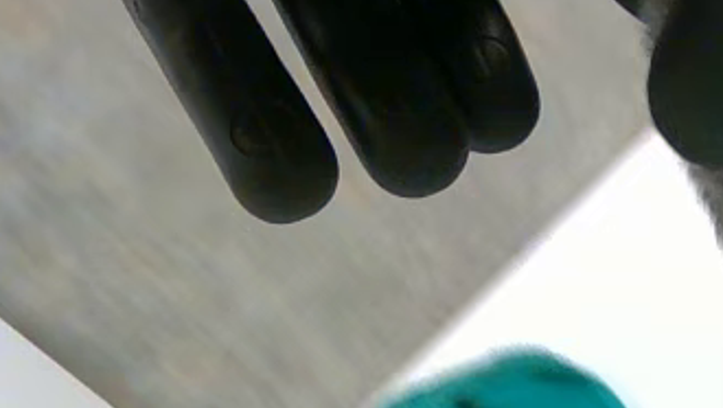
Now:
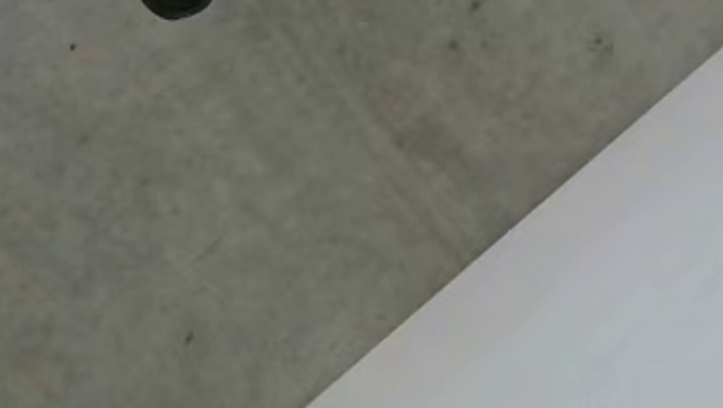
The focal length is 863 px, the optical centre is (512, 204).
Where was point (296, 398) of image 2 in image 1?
[566, 195]
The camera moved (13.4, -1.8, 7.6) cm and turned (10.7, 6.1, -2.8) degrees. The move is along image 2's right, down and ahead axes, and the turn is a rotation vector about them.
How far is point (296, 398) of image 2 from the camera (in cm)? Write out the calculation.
In image 1: (566, 195)
Lens distortion: small
With the camera's turn undone = (566, 195) rotated by (-10.7, -6.1, 2.8) degrees = (470, 358)
Disparity in x = 470 − 296 = 174 px
Pixels from centre = 470 − 512 = -42 px
Depth = (focal length × move right − pixels from centre × move ahead) / disparity = (863 × 13.4 − (-42) × 7.6) / 174 = (11564.2 − (-319.2)) / 174 = 11883.4 / 174 = 68.3 cm
